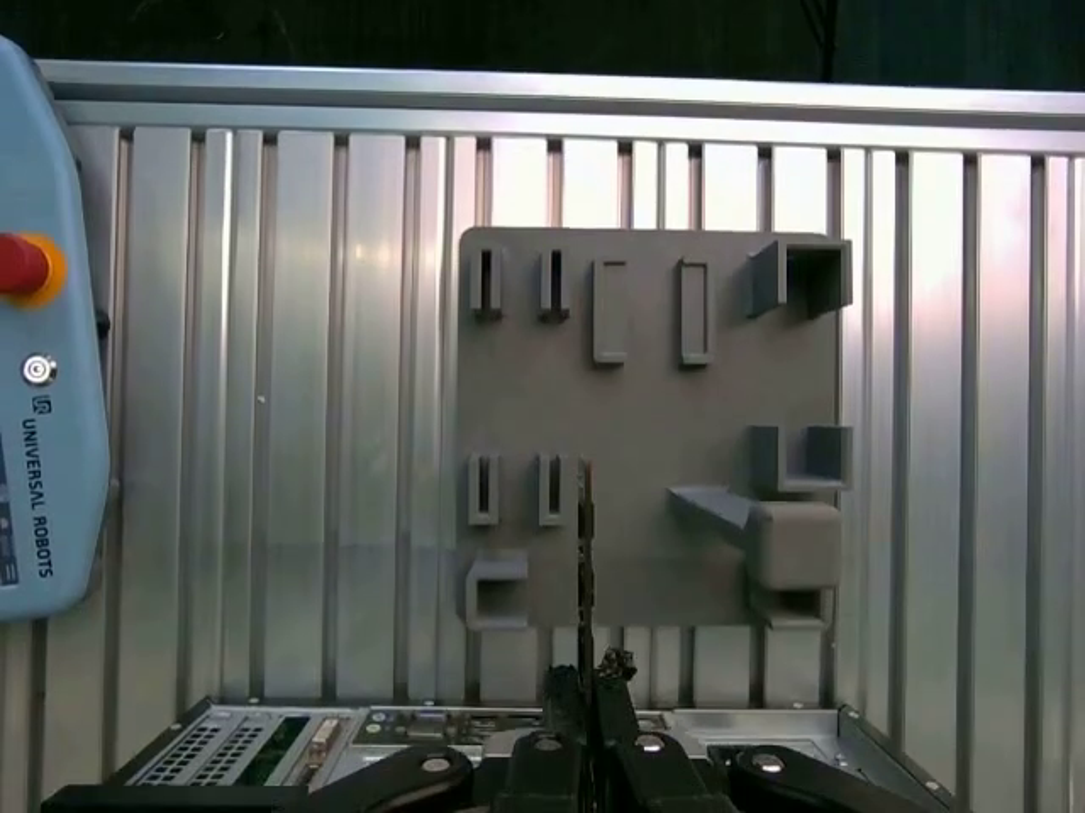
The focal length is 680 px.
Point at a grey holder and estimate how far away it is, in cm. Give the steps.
Position in the image: (801, 271)
Endpoints: (750, 277), (850, 277)
Size in pixels = 850 - 750 = 100 px
True size ≈ 4.9 cm
Distance from the camera = focal length × true size / size in pixels = 680 × 4.9 / 100 = 33.3 cm
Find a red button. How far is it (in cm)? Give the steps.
Position in the image: (27, 270)
Endpoints: (24, 239), (24, 295)
Size in pixels = 295 - 239 = 56 px
True size ≈ 2.6 cm
Distance from the camera = focal length × true size / size in pixels = 680 × 2.6 / 56 = 31.6 cm
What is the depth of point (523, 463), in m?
0.363
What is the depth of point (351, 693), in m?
0.366
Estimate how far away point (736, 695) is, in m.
0.372
